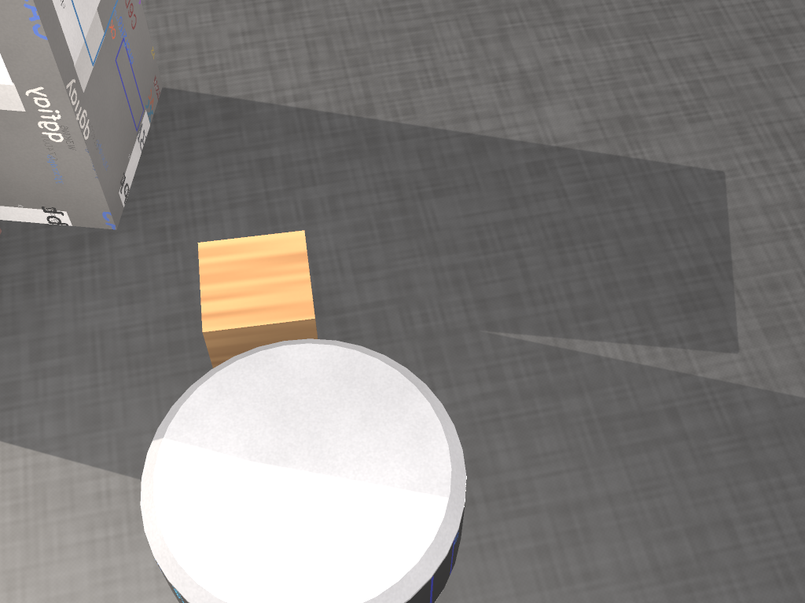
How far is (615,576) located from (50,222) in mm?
217

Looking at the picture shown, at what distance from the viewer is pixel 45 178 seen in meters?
0.345

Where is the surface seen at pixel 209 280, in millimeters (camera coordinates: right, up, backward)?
(-57, 6, -314)

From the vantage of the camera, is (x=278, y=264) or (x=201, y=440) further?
(x=278, y=264)

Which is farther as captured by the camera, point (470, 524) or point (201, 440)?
point (470, 524)

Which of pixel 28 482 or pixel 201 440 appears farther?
pixel 28 482

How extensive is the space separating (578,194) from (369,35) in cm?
10.9

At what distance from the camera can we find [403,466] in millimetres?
278

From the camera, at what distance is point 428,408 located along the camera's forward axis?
28.7 cm

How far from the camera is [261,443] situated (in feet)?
0.924

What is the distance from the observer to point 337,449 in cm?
28.1

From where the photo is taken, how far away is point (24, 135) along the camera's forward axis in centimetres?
32.8

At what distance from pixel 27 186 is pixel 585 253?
0.606 ft

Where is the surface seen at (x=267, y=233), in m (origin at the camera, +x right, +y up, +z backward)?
(-0.046, 0.023, -0.364)

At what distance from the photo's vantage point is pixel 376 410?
287 mm

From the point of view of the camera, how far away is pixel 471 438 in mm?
321

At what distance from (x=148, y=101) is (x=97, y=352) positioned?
0.100m
